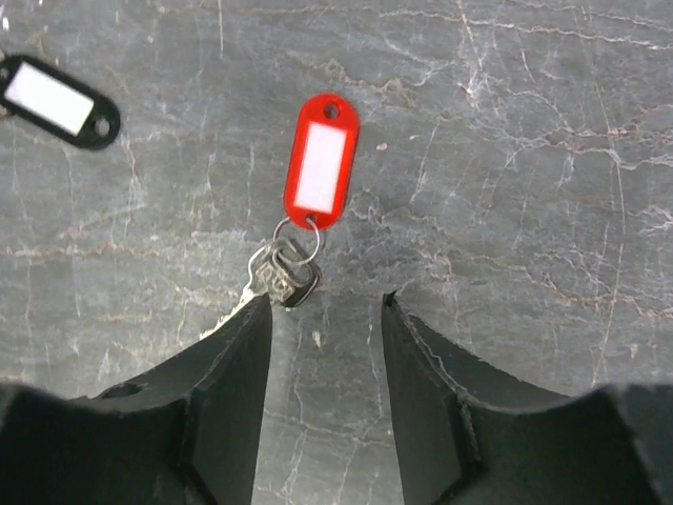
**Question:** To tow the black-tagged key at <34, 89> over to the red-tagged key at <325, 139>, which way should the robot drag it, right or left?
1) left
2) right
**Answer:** 2

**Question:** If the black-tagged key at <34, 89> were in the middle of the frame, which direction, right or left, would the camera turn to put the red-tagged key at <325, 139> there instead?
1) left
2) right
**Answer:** 2

